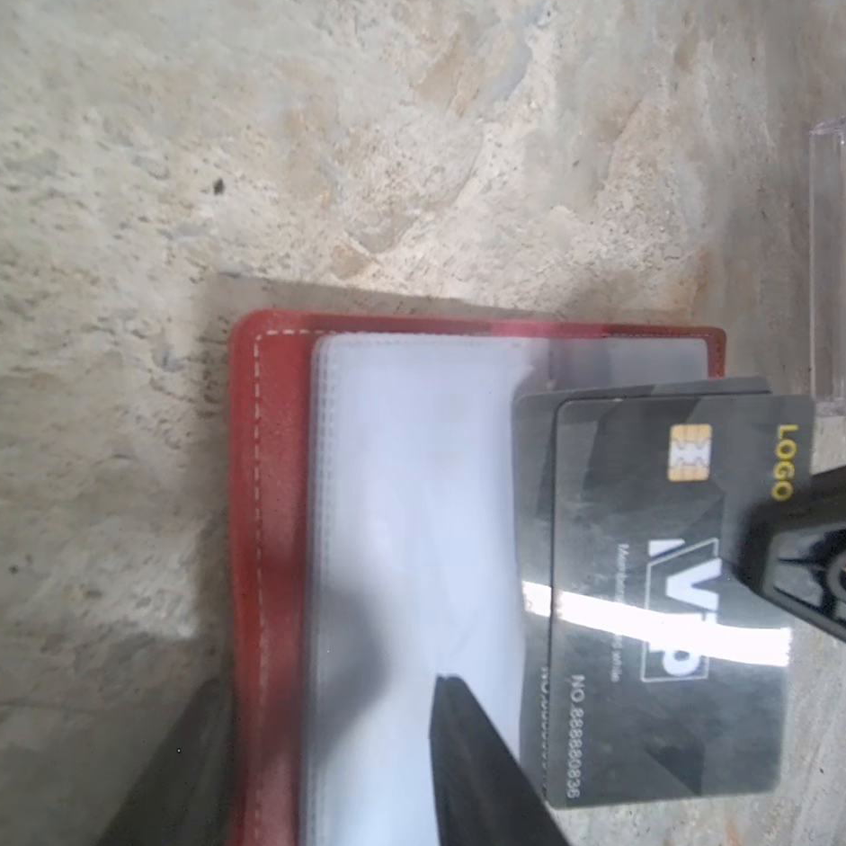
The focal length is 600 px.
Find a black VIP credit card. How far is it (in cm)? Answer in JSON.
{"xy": [621, 499], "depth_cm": 12.5}
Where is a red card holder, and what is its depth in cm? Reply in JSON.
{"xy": [271, 499], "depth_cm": 9.7}
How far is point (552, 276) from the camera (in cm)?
13.8
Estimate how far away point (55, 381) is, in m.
0.08
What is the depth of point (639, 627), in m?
0.13
